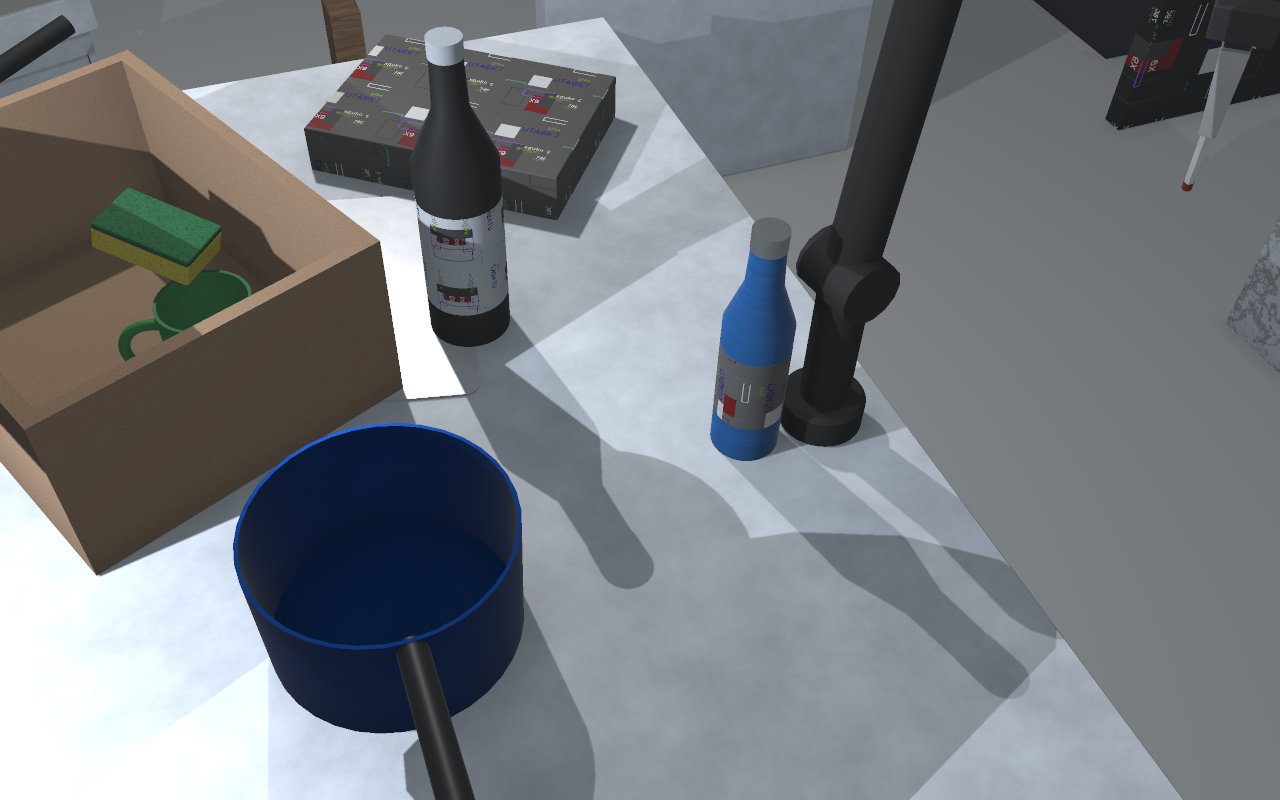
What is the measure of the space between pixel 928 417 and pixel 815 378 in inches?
50.77

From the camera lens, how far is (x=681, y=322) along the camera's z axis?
1.184m

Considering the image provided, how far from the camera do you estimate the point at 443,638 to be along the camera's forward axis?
807 mm

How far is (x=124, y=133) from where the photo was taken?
1.205 metres

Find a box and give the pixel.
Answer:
[506,97]

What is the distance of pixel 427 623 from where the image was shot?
93.3cm

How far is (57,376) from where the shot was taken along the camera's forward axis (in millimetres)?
1101

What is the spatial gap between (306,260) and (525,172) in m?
0.272

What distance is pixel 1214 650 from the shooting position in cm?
193.3

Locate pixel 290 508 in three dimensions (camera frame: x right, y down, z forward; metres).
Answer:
(-0.265, 0.082, 0.924)

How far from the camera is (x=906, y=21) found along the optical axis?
0.815m

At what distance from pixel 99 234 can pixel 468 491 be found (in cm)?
40.4

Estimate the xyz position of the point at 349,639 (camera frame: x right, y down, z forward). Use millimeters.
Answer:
(-220, 181, 921)

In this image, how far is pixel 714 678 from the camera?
2.992ft

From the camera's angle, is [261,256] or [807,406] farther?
[261,256]

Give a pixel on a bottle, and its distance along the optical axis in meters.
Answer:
(755, 350), 0.967 meters

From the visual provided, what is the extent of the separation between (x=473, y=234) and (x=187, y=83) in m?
2.238

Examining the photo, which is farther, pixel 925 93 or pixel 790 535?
pixel 790 535

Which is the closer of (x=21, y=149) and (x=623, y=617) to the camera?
(x=623, y=617)
